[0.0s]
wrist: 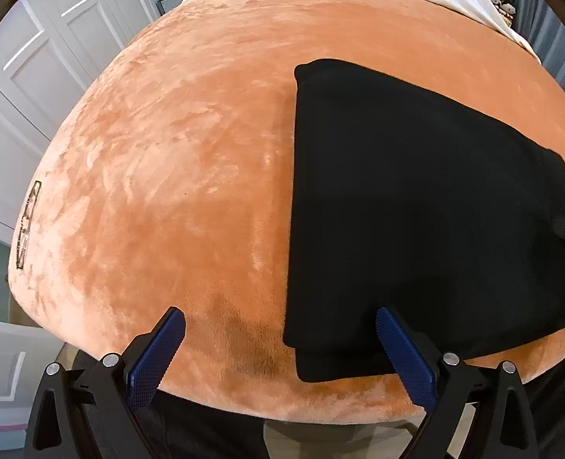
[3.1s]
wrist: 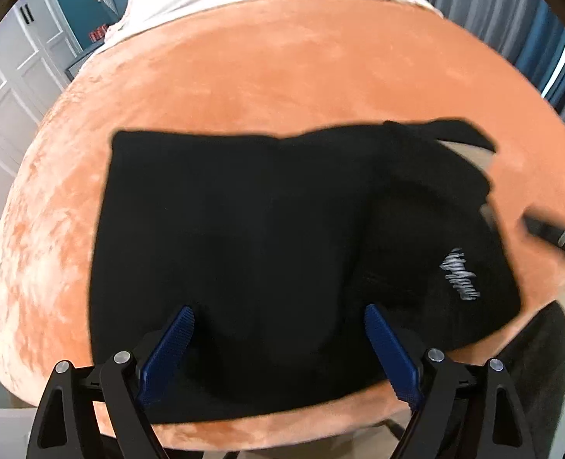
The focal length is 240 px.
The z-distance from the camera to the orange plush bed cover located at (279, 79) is 0.29 m.
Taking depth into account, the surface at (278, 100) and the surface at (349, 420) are 0.34 m apart.
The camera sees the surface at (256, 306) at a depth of 0.16 m.
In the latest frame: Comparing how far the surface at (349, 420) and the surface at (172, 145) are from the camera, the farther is the surface at (172, 145).
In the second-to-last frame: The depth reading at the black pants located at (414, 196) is 0.16 m.
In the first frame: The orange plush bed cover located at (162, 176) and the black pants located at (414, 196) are 0.20 m apart.
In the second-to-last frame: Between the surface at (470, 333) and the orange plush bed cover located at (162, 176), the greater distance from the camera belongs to the orange plush bed cover located at (162, 176).
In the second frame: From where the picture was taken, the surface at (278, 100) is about 0.27 m away.
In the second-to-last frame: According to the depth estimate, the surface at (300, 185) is 0.17 m from the camera.
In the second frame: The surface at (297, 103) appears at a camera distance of 0.26 m.
